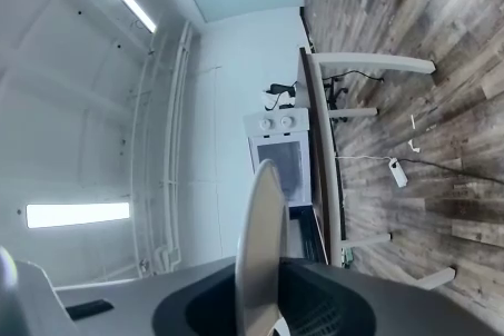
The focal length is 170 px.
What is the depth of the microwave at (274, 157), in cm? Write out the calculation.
Physical size ≈ 23.6 cm
Endpoints: (250, 158), (308, 157)
Size in pixels = √((308 - 250)² + (158 - 157)²) = 58 px
Distance from the camera = focal length × physical size / size in pixels = 170 × 23.6 / 58 = 69.2 cm
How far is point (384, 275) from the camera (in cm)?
130.7
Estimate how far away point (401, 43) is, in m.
0.771
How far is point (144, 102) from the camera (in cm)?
267.8
